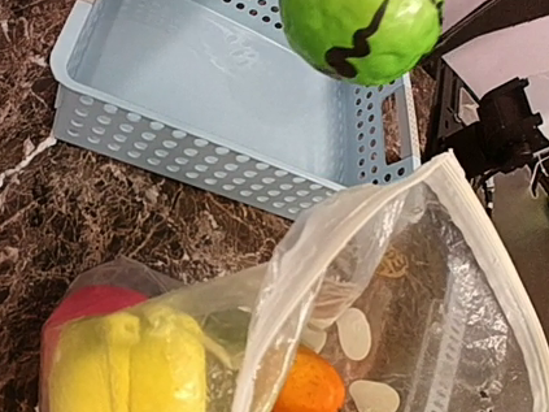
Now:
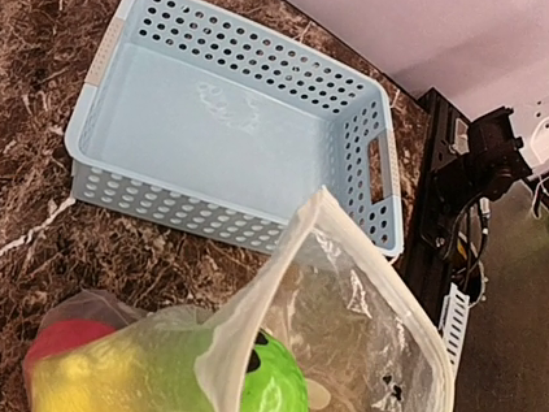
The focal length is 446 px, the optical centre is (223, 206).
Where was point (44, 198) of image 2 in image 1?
[20, 136]
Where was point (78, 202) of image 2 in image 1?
[59, 142]
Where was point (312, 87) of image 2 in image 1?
hidden
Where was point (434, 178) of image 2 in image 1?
[441, 146]
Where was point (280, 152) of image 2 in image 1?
[287, 102]
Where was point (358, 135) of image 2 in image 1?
[371, 91]
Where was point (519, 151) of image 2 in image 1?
[539, 128]
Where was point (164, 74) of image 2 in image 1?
[162, 8]
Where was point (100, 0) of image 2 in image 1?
out of view
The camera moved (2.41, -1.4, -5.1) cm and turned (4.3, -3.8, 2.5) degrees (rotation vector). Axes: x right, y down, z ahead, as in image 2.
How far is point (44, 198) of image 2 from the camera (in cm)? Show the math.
Match in image 1: (20, 136)
Lens distortion: too large to triangulate
Depth by eye ≈ 35.0 cm
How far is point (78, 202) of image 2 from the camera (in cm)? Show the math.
Match in image 1: (59, 142)
Lens distortion: too large to triangulate
Depth by eye ≈ 36.1 cm
